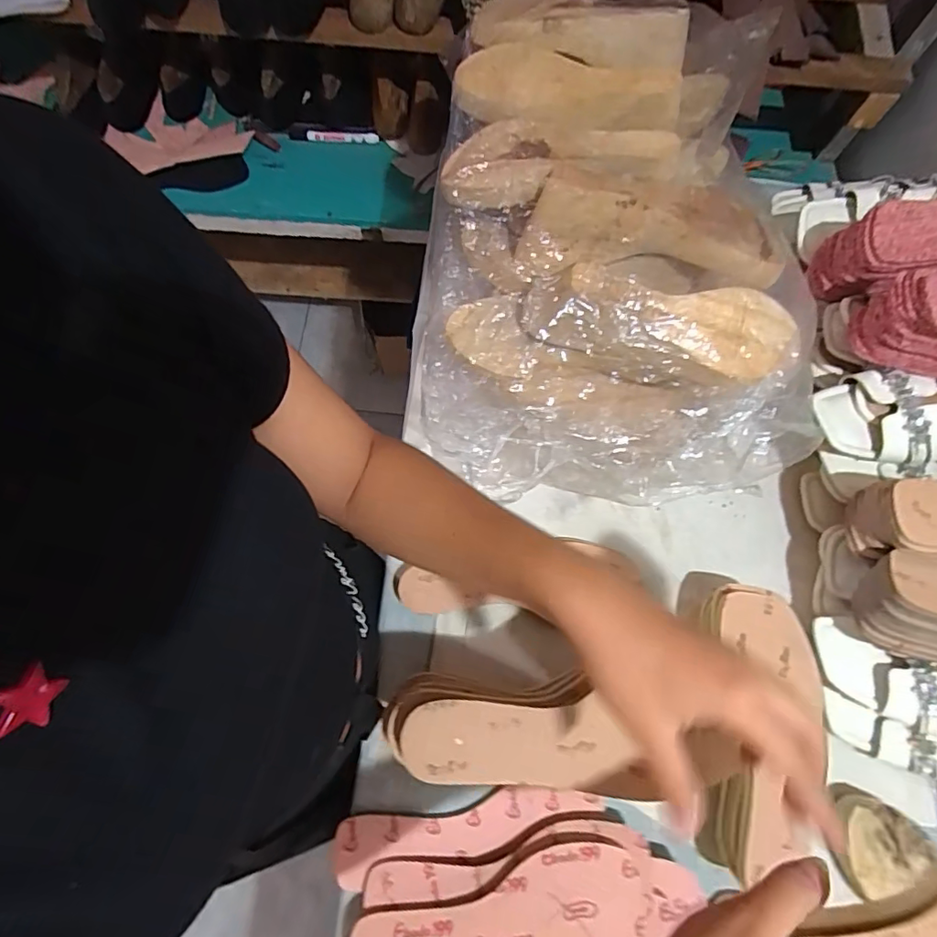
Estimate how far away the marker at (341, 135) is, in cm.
90.8
